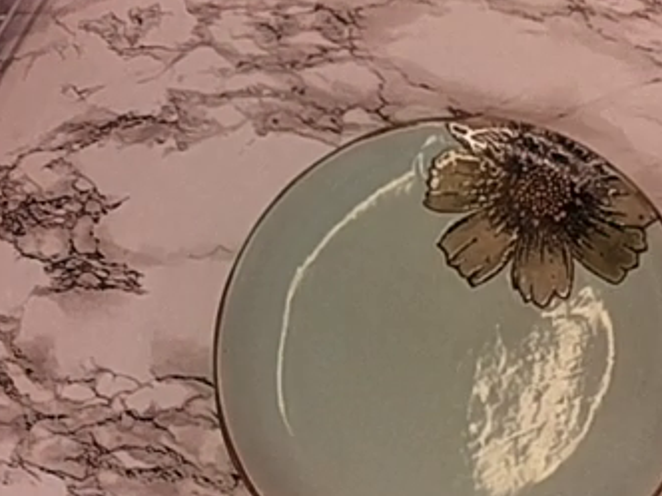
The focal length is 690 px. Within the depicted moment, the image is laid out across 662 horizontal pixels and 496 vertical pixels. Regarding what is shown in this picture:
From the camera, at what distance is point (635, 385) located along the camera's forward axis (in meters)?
0.250

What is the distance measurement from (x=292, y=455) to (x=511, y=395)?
0.309 ft

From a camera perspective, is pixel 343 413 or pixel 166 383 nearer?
pixel 343 413

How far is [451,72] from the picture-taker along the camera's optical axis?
1.109ft

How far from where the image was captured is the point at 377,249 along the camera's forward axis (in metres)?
0.302

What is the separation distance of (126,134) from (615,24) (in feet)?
0.899

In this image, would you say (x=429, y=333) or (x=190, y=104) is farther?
(x=190, y=104)

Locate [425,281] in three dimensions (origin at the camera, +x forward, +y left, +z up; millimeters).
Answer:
(291, -40, -14)

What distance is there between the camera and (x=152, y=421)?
304mm

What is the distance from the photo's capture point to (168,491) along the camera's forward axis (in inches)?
11.33

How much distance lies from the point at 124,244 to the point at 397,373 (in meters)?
0.160

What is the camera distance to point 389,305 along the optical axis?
0.962 feet

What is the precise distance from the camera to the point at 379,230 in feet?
0.997

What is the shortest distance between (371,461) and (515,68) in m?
0.201

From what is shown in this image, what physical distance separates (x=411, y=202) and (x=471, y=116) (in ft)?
0.191

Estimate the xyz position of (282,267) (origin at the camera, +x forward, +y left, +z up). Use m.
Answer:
(0.302, 0.021, -0.009)

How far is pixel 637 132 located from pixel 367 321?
0.154 m

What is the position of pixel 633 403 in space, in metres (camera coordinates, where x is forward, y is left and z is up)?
(0.248, -0.119, -0.060)

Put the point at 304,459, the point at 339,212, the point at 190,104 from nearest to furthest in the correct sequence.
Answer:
1. the point at 304,459
2. the point at 339,212
3. the point at 190,104

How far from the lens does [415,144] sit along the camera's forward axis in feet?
0.993

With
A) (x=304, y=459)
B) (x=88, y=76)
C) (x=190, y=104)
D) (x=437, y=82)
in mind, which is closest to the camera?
(x=304, y=459)

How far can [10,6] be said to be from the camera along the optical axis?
0.476 metres
